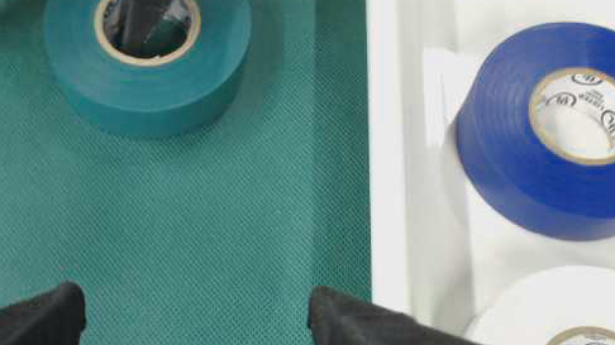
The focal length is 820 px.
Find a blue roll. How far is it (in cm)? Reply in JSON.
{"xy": [554, 192], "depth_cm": 26.3}
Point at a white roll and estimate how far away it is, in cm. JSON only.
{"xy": [559, 319], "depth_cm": 24.6}
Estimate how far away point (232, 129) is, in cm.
29.3
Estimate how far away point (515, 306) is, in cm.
24.8
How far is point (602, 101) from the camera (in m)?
0.284
